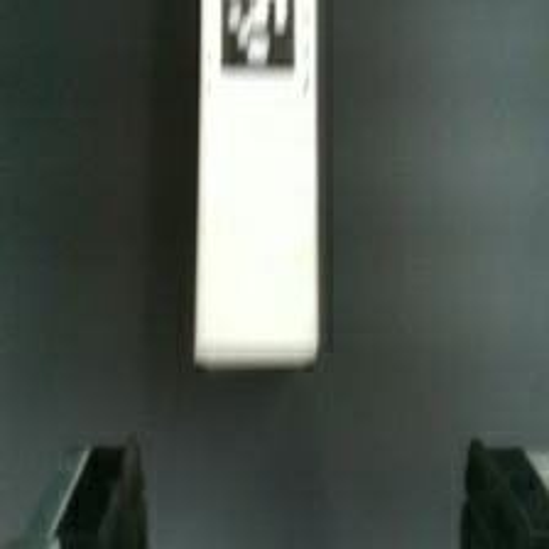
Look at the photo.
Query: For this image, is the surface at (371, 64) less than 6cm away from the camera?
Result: no
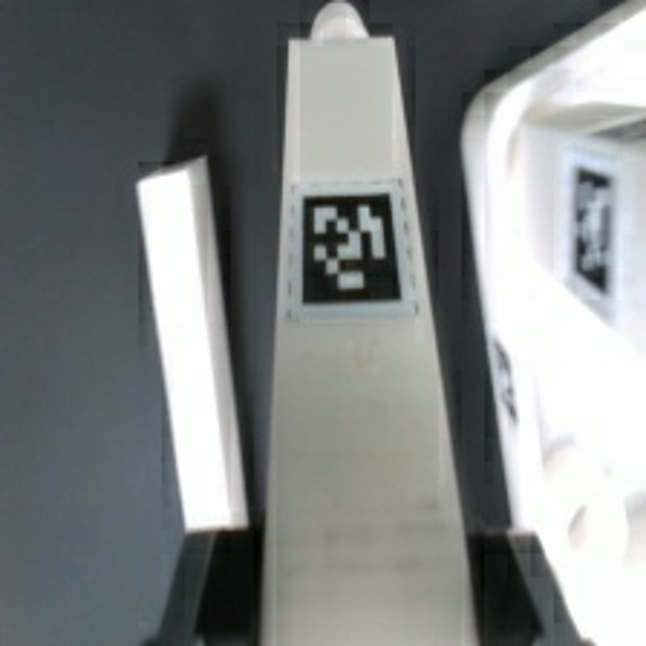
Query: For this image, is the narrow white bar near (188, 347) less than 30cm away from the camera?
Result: yes
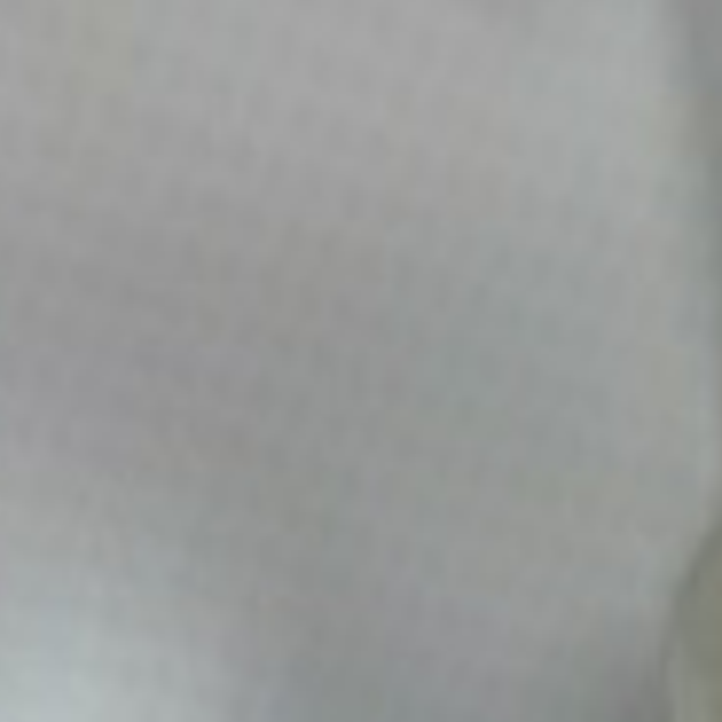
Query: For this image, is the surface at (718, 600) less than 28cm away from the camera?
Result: yes
